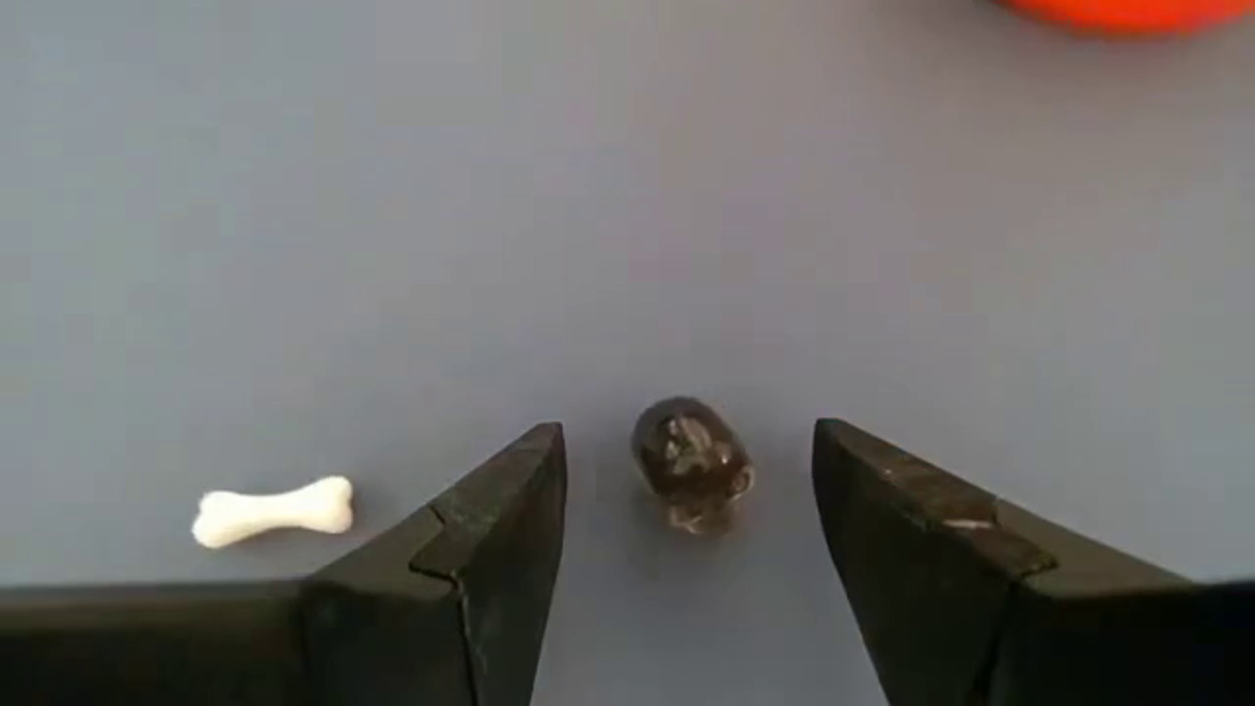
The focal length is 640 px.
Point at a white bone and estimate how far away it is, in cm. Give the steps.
Location: (271, 514)
Edge pixels: (192, 523), (351, 502)
Size in pixels = sqrt((351 - 192)**2 + (523 - 502)**2) = 160 px
Actual size ~ 2.6 cm
Distance from the camera = focal length * actual size / size in pixels = 640 * 2.6 / 160 = 10.4 cm
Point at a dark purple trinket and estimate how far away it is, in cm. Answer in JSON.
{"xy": [691, 465], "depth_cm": 10.1}
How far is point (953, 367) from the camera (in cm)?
11.8
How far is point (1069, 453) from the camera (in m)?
0.116
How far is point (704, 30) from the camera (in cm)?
12.8
